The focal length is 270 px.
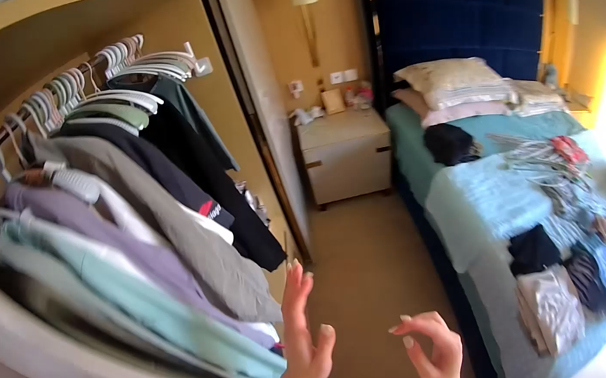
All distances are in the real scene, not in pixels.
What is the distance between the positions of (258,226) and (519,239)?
102.6 centimetres

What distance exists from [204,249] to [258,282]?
22.9 cm

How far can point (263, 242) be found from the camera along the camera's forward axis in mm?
854

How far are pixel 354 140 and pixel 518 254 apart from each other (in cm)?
123.2

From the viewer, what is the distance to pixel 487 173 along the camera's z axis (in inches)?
43.38

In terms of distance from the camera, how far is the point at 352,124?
5.968 ft

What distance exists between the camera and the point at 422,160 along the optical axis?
1335 millimetres

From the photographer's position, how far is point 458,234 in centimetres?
105.1

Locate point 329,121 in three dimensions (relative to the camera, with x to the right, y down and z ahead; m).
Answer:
(0.182, -0.471, 1.830)

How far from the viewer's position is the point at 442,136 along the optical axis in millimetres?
1319

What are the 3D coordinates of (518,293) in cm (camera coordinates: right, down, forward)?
(77.0, 35.6, 66.1)

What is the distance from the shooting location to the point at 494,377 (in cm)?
69.9

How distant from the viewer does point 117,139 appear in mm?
347

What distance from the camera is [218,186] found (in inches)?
29.00

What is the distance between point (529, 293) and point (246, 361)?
2.982ft

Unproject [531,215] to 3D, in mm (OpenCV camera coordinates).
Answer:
(1013, 97, 860)
